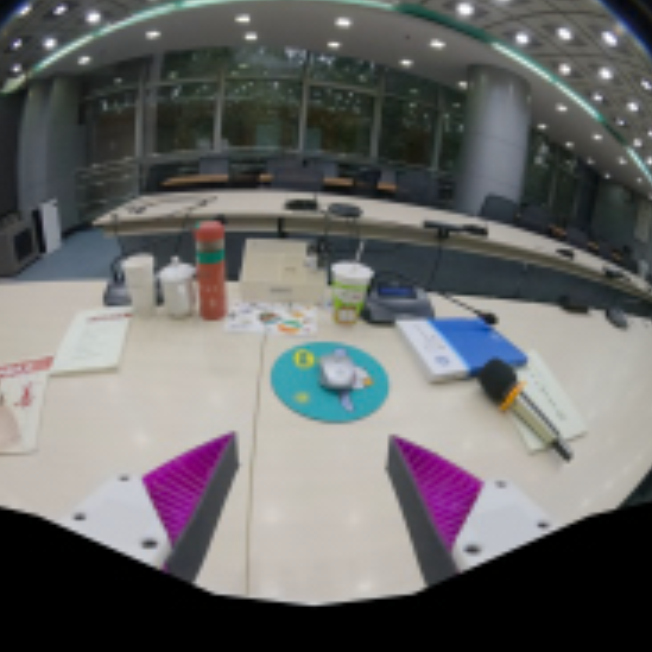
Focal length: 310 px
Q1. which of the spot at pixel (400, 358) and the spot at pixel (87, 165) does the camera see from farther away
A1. The spot at pixel (87, 165).

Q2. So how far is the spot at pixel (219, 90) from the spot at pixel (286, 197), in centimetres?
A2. 352 centimetres.

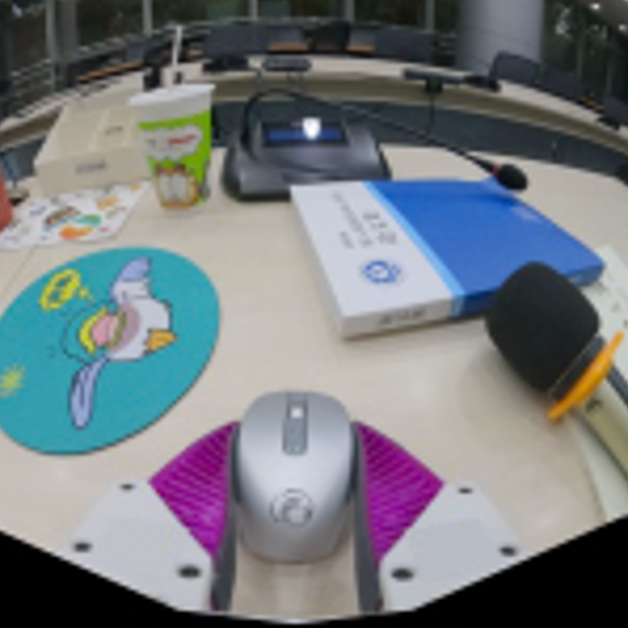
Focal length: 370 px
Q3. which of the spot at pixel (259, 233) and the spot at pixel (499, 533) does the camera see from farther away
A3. The spot at pixel (259, 233).

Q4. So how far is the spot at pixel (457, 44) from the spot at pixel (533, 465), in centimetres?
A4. 426 centimetres.

